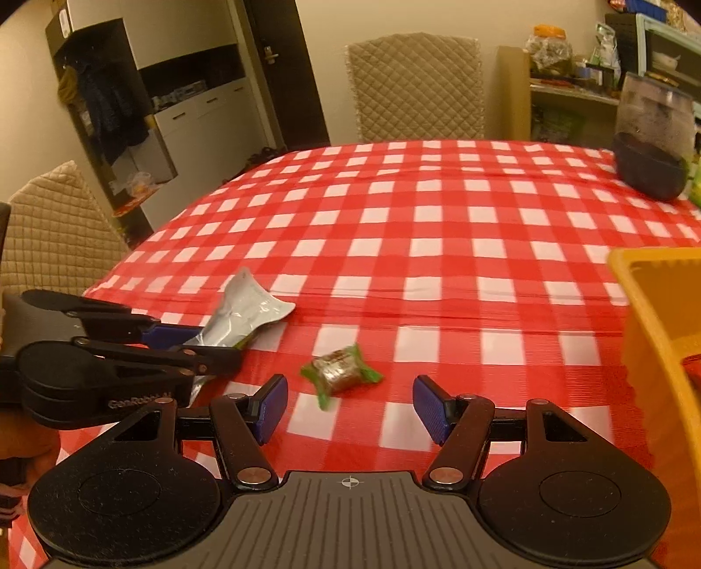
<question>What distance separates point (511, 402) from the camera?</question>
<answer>About 16.2 centimeters</answer>
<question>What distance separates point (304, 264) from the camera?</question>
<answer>About 28.8 centimeters</answer>
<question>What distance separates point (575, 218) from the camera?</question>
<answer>About 26.6 centimeters</answer>
